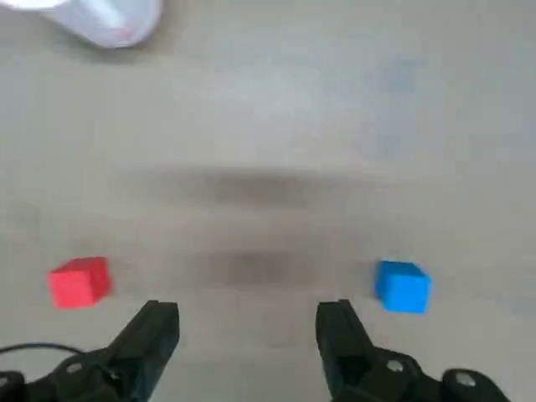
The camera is 29.6 centimeters above the tabletop.
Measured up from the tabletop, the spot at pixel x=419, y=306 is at 3.6 centimeters.
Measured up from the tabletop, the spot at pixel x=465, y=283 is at 0.0 centimeters.
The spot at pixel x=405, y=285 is 3.5 centimeters above the tabletop.
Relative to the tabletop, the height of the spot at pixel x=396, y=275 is 3.2 centimeters.
